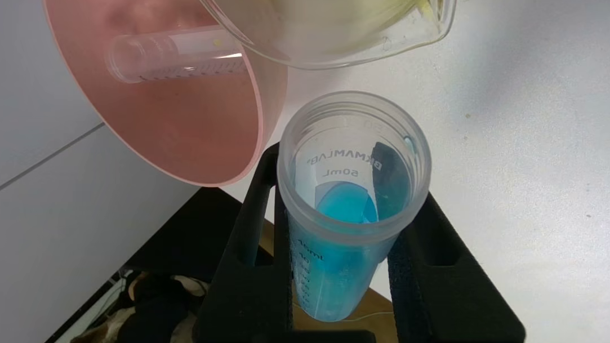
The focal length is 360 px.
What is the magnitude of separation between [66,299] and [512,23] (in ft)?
2.036

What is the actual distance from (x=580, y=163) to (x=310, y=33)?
16.7 centimetres

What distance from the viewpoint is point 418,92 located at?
21.1cm

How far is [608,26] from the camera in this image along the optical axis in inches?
6.01

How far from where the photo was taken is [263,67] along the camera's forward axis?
0.168 m

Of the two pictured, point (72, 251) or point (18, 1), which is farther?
point (72, 251)

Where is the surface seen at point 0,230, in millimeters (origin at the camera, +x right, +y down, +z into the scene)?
(-289, 56, 341)

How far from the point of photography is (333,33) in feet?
0.704

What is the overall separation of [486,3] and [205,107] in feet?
0.627

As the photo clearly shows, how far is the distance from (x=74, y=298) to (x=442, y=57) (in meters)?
0.600

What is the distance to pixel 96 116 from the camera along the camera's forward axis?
37.7 cm

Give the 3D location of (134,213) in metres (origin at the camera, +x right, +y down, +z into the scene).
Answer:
(-0.272, 0.066, 0.576)

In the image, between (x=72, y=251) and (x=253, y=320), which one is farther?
(x=72, y=251)

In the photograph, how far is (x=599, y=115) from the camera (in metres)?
0.174

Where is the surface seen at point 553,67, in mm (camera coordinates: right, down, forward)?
(118, -49, 171)

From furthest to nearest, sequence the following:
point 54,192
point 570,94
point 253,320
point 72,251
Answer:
point 72,251 → point 54,192 → point 570,94 → point 253,320

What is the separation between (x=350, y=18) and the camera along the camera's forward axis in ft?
0.670

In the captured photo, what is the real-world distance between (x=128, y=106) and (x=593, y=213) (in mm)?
299

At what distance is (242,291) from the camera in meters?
0.074

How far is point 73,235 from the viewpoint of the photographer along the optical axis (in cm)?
45.4

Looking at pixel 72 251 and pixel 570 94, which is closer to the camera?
pixel 570 94

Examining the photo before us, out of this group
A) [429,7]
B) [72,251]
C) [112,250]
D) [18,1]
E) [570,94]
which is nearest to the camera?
[429,7]
